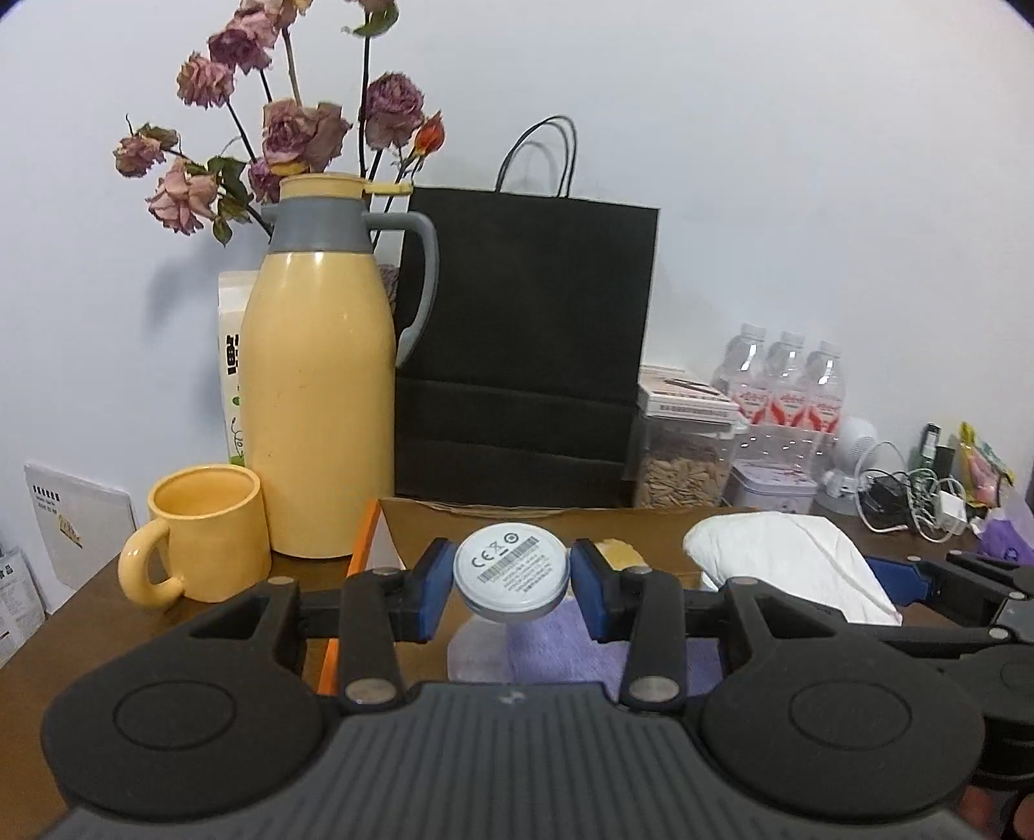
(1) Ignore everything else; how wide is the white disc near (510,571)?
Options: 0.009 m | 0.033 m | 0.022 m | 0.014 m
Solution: 0.033 m
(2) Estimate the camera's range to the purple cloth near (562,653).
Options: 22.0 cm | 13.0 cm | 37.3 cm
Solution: 22.0 cm
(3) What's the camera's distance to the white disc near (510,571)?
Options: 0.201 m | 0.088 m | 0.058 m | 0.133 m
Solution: 0.133 m
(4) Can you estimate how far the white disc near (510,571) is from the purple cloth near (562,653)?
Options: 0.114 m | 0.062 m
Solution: 0.114 m
